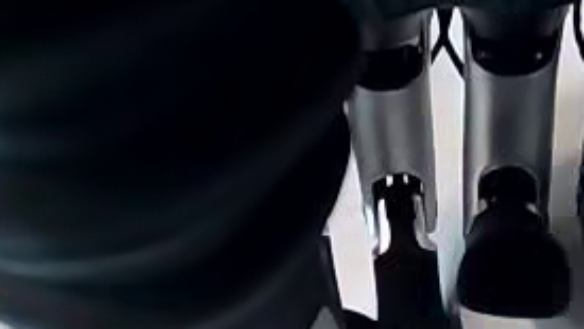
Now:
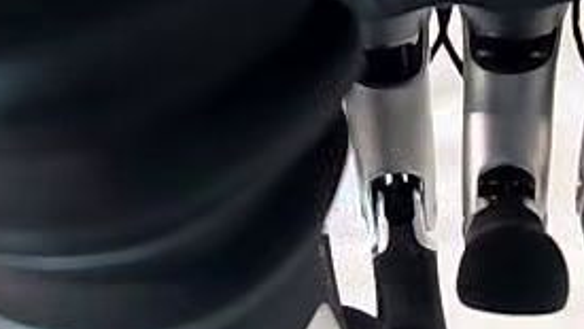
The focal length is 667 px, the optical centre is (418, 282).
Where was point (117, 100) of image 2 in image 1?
on the gripper
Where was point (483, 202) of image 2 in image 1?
on the gripper
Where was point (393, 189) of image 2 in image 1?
on the gripper
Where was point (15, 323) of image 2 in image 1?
on the gripper
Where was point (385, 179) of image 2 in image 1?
on the gripper
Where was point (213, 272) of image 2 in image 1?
on the gripper
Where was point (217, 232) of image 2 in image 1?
on the gripper
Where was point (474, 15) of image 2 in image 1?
on the gripper
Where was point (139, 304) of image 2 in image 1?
on the gripper
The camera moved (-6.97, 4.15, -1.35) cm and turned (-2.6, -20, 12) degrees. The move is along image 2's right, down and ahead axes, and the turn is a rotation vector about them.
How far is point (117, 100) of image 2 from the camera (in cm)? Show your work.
Match in image 1: it moves with the camera, so can't triangulate
Depth by eye: about 4.7 cm
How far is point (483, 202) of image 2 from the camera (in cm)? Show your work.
Match in image 1: it moves with the camera, so can't triangulate
Depth by eye: about 14.4 cm
